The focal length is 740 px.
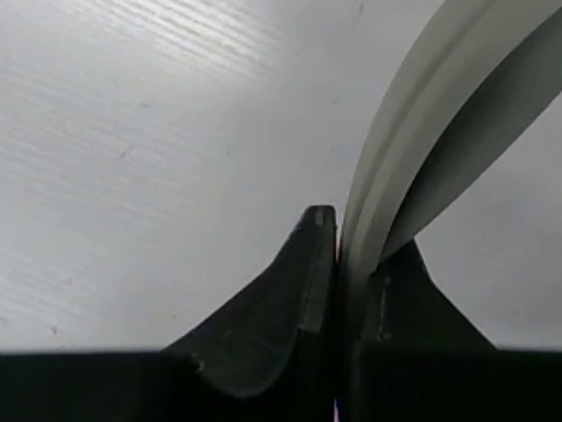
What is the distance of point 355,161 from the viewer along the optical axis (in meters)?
0.374

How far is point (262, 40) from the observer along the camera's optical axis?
0.360 meters

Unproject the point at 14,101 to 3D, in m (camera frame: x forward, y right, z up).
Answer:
(0.369, -0.126, 0.053)

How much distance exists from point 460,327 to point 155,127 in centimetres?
30.0

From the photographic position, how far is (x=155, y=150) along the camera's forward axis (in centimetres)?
37.4

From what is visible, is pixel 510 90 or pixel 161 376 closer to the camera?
pixel 161 376

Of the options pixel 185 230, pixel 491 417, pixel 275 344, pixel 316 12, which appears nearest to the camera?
pixel 491 417

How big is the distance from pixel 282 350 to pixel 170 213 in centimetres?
30.4

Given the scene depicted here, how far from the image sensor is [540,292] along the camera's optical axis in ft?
1.279

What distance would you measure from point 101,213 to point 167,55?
0.085 metres

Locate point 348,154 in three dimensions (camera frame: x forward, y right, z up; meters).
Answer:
(0.373, 0.035, 0.029)

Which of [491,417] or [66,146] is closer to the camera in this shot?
[491,417]

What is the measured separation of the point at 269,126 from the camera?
1.215ft

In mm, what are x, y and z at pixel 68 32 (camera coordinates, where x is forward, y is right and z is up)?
(361, -100, 86)

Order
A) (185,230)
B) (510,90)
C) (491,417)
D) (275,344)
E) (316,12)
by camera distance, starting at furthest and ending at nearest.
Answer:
(185,230) → (316,12) → (510,90) → (275,344) → (491,417)

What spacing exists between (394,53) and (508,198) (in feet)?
0.323

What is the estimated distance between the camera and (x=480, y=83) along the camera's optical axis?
101mm

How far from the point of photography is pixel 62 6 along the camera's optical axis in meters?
0.358

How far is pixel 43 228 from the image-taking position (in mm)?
384

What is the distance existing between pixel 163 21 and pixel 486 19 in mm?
283

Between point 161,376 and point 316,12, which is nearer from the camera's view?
point 161,376

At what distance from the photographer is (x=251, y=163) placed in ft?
1.230

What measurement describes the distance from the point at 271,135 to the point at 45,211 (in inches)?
4.59
